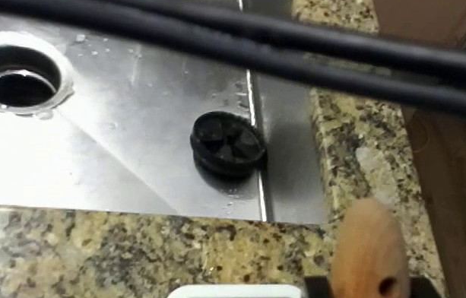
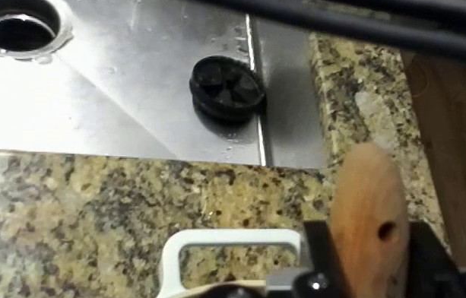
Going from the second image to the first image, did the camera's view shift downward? No
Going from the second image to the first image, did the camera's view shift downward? No
